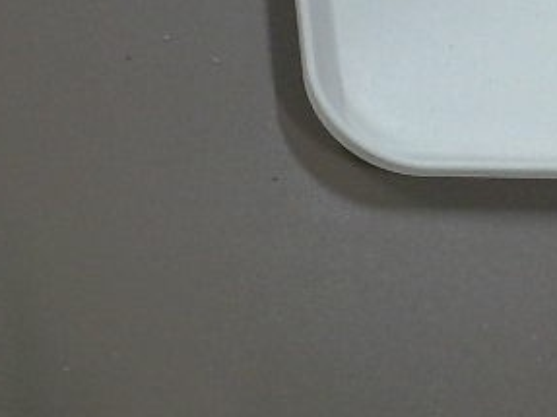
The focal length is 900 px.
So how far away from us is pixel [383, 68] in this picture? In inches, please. 11.9 in from the camera.
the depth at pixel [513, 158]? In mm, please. Somewhere near 300 mm.
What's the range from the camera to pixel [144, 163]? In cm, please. The camera is 26.8 cm from pixel [144, 163].
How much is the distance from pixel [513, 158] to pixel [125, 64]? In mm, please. ~126 mm
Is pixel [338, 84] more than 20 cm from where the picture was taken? yes
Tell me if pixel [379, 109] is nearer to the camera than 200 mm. no
